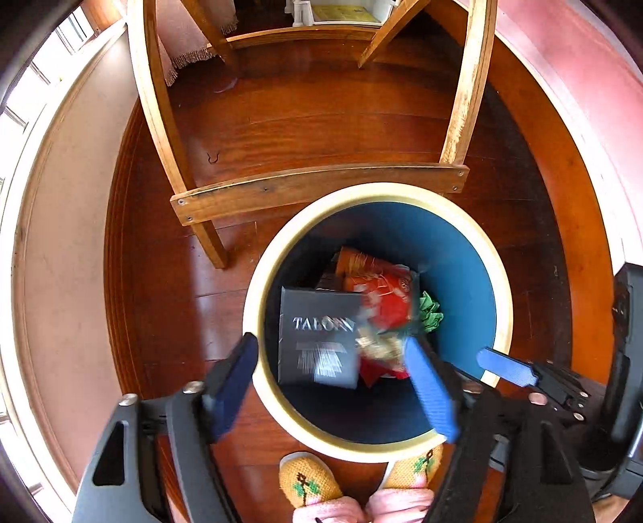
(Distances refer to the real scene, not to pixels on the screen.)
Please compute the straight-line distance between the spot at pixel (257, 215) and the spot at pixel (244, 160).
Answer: My estimate is 13.1 cm.
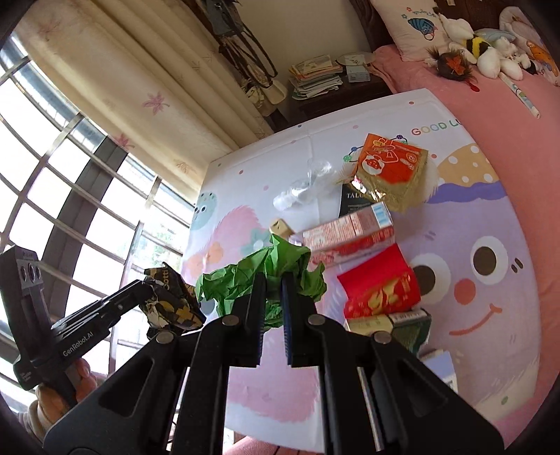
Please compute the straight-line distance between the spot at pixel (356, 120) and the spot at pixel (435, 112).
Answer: My estimate is 18.6 cm.
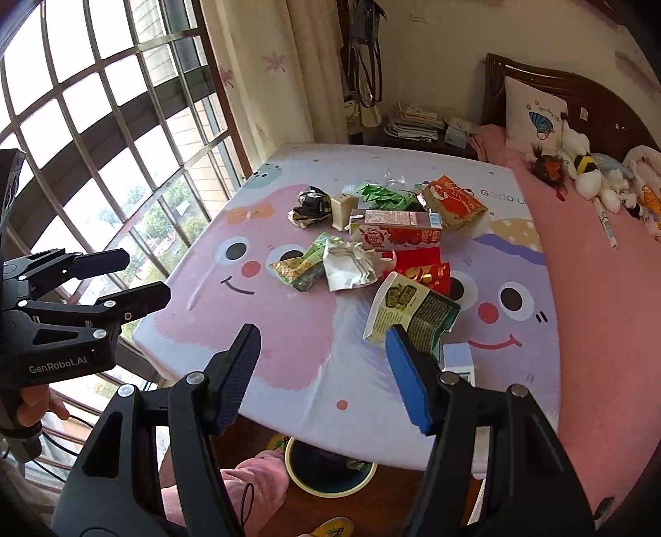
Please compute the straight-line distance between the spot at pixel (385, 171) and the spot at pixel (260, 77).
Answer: My estimate is 42.5 cm.
